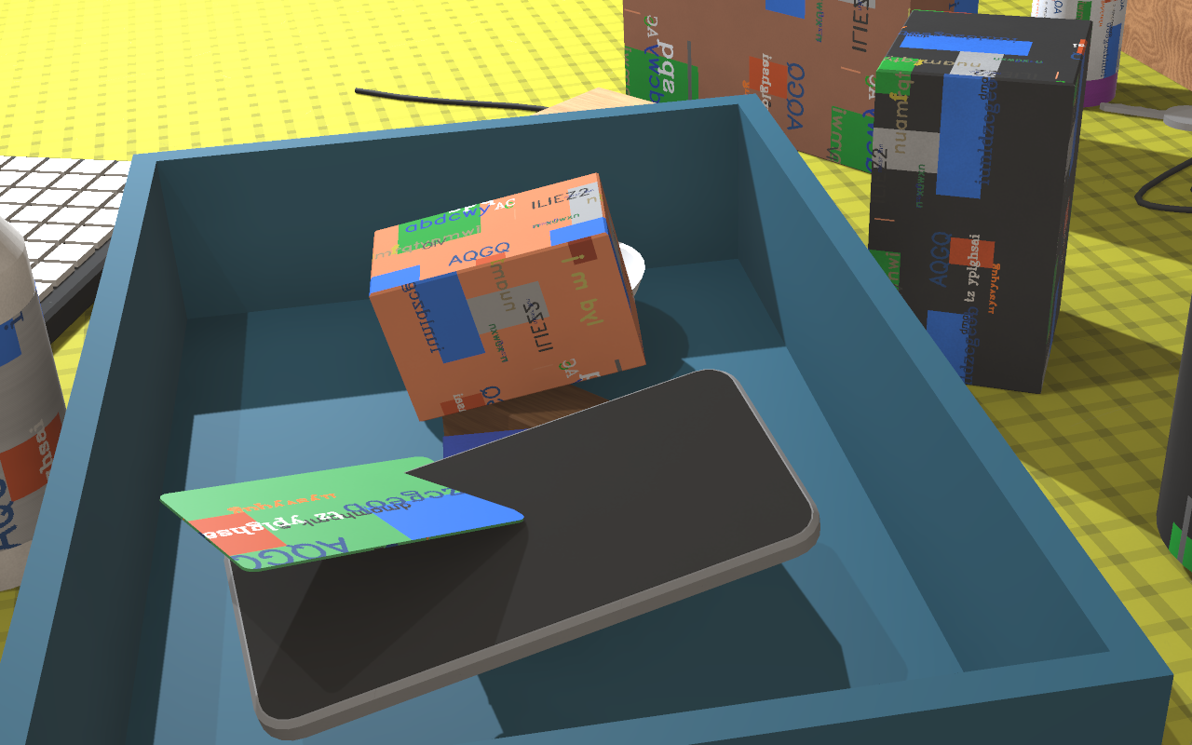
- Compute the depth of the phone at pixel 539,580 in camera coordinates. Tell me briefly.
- About 43 cm from the camera.
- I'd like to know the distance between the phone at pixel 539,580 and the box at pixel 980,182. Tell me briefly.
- About 24 cm apart.
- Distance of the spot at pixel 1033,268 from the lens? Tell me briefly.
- Estimated at 57 cm.
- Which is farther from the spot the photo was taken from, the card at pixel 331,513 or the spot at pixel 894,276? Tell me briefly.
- Looks like the spot at pixel 894,276.
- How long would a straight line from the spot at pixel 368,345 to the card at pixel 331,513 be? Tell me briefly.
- Roughly 22 cm in a straight line.
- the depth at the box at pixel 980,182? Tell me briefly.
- It's about 56 cm away.
